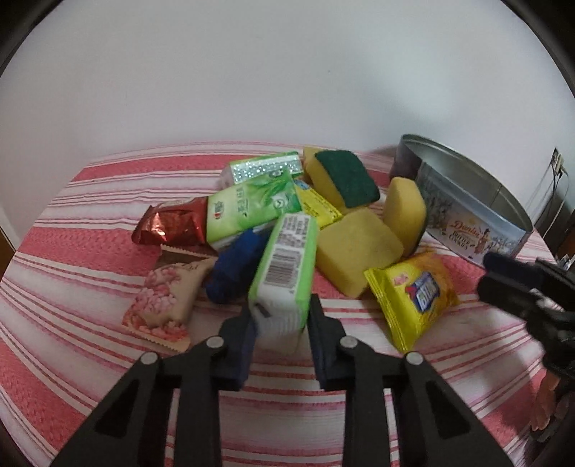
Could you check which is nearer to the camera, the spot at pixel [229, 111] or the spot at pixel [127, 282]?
spot at pixel [127, 282]

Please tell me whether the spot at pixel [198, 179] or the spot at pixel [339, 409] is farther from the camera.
spot at pixel [198, 179]

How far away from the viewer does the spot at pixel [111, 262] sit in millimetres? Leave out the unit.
147

